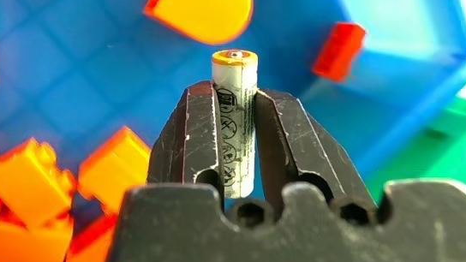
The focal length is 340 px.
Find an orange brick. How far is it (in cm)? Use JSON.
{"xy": [116, 168], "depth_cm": 14.5}
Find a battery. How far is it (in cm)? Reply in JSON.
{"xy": [234, 65], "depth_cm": 10.0}
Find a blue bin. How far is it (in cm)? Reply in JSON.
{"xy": [87, 68], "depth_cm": 15.0}
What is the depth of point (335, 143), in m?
0.074
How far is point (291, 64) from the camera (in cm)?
18.3
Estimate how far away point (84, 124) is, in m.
0.154
